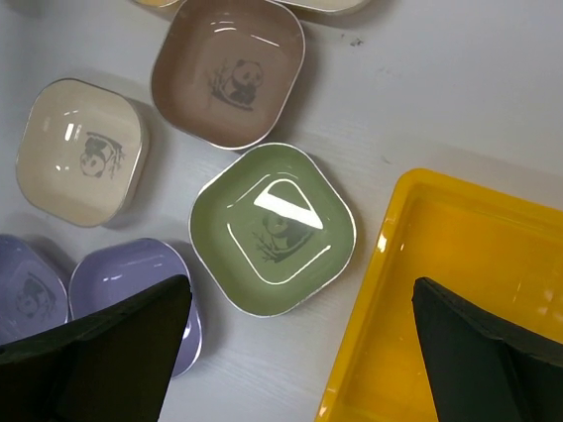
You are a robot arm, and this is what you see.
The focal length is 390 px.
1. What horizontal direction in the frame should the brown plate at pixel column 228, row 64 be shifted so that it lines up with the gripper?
right
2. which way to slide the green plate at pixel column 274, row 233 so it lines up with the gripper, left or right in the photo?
right
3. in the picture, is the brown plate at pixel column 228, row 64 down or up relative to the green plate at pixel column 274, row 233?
up
